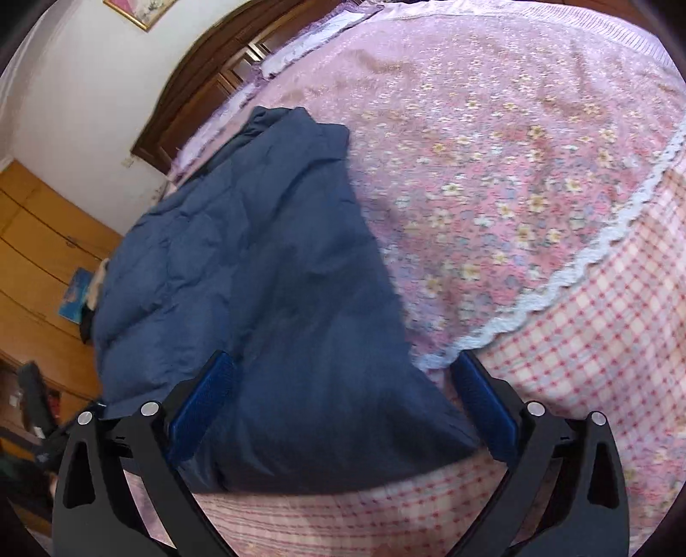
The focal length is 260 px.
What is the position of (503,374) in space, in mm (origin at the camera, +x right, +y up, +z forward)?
(61, -35, 82)

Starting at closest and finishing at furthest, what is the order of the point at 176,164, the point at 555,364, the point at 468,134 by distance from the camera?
the point at 555,364
the point at 468,134
the point at 176,164

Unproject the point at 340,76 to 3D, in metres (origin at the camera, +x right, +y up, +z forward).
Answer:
(-0.002, 0.387, 0.392)

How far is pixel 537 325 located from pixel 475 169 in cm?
9.5

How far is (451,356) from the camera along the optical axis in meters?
0.10

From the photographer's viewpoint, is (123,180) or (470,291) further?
(123,180)

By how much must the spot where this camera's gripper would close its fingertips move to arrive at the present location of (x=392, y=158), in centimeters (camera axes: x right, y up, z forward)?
(3.6, 12.7, 4.8)

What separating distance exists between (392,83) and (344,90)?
11.1 cm

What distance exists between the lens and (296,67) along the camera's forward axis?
813mm

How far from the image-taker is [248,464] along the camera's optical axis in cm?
10.1

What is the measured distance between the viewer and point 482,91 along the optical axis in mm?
157

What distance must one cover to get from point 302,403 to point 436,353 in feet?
0.20

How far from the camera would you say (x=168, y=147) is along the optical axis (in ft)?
4.80

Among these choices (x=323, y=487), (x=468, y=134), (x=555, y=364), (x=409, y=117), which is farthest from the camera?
(x=409, y=117)

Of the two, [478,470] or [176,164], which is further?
[176,164]

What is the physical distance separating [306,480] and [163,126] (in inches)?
85.34

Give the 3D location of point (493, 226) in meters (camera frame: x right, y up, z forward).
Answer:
(0.072, 0.026, 0.110)

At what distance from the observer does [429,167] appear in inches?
5.97

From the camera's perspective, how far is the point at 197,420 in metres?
0.07

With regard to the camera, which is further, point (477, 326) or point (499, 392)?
point (477, 326)

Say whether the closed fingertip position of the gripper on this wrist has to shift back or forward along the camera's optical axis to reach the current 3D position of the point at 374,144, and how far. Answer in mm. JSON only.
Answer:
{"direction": "forward", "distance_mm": 72}

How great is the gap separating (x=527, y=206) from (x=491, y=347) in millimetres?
71

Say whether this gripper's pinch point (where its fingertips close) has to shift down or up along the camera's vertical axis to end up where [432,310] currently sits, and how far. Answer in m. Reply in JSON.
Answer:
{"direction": "up", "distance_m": 0.024}

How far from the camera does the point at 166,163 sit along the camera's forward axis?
155.8 cm

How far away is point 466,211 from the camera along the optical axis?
12.2cm

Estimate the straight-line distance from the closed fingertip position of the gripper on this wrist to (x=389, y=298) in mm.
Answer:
39

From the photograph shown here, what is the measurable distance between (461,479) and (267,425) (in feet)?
0.28
